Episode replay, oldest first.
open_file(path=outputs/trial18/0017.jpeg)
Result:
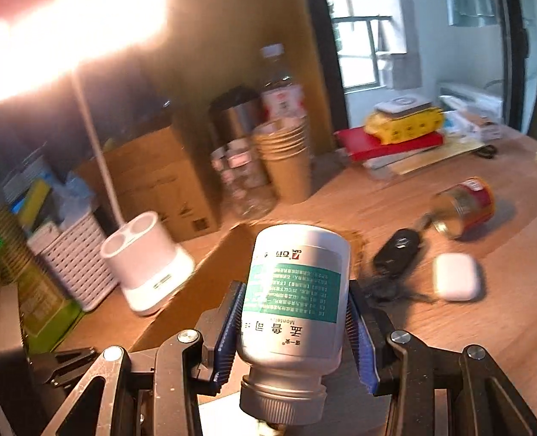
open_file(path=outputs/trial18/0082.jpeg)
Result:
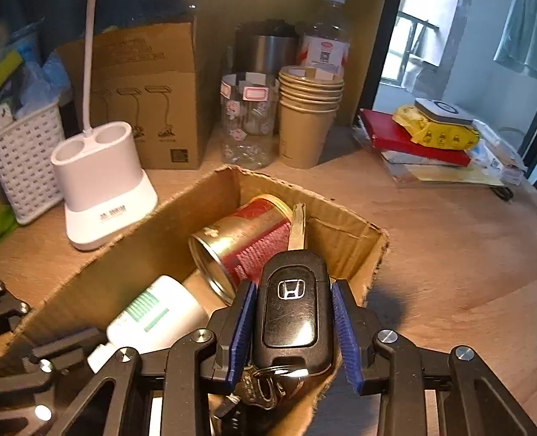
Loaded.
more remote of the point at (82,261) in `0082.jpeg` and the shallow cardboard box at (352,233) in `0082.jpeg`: point at (82,261) in `0082.jpeg`
